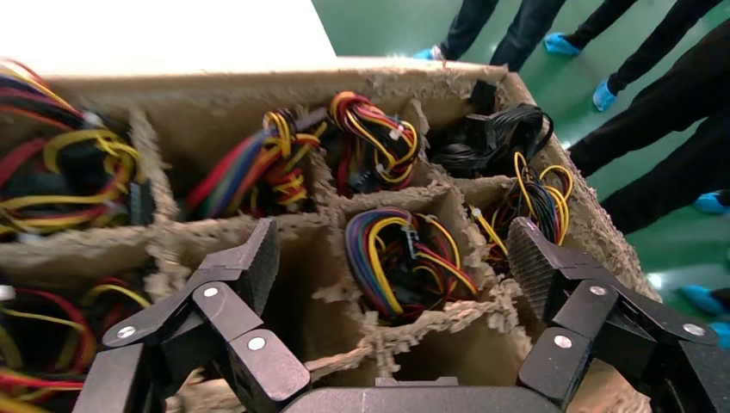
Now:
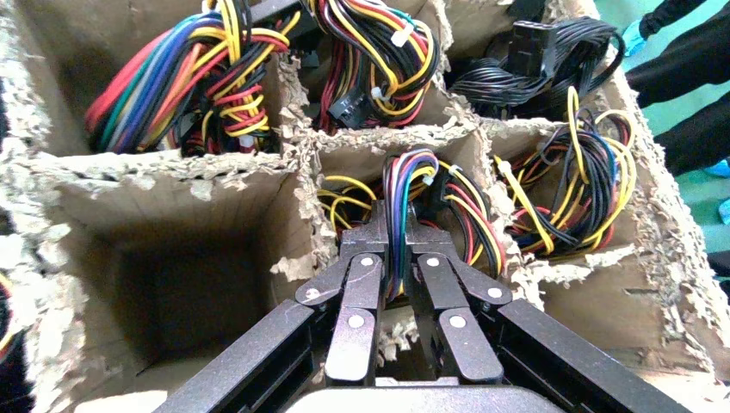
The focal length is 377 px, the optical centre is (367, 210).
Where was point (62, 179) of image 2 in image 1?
[187, 237]
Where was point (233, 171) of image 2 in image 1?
[288, 226]
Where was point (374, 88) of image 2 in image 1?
[378, 165]
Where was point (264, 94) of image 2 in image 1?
[303, 174]
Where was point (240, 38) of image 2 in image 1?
[290, 142]
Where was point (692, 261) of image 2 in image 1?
[630, 273]
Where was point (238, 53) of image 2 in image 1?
[288, 151]
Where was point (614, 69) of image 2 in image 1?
[549, 136]
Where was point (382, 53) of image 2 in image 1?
[383, 143]
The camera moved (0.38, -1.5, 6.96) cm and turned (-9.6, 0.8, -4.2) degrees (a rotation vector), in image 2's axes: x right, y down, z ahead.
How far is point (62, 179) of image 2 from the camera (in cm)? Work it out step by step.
In image 1: (187, 237)
Lens distortion: small
Corrected for the turn = (187, 237) rotated by (9.6, -0.8, 4.2) degrees = (180, 160)
Parallax in x = 180 - 62 = 118 px
Pixels from centre = 180 - 367 = -187 px
Depth = (focal length * move right - pixels from centre * move ahead) / parallax = (377 * 0.38 - (-187) * 6.96) / 118 = (143.26 - (-1301.52)) / 118 = 1444.78 / 118 = 12.2 cm
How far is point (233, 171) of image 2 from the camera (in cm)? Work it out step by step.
In image 1: (288, 226)
Lens distortion: small
Corrected for the turn = (288, 226) rotated by (9.6, -0.8, 4.2) degrees = (283, 156)
Parallax in x = 283 - 233 = 50 px
Pixels from centre = 283 - 367 = -84 px
Depth = (focal length * move right - pixels from centre * move ahead) / parallax = (377 * 0.38 - (-84) * 6.96) / 50 = (143.26 - (-584.64)) / 50 = 727.9 / 50 = 14.6 cm
